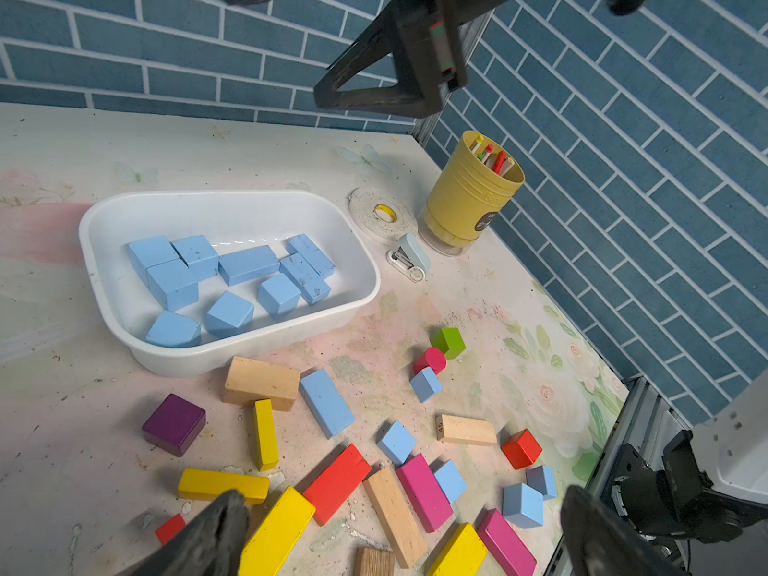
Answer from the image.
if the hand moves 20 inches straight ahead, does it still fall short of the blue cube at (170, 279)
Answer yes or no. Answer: No.
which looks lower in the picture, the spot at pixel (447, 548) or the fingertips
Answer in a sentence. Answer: The spot at pixel (447, 548) is lower in the picture.
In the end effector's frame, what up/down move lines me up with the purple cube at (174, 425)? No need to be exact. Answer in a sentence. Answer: In the end effector's frame, the vertical correction needed to align with the purple cube at (174, 425) is 4 inches down.
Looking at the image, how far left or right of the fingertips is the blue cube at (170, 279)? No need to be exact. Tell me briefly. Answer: 8 inches left, more or less.
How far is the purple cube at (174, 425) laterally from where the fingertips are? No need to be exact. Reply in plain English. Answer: 7 inches left to line up with the purple cube at (174, 425).
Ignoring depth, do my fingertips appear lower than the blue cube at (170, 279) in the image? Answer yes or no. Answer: Yes.
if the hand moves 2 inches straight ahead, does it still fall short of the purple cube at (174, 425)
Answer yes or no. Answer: Yes.
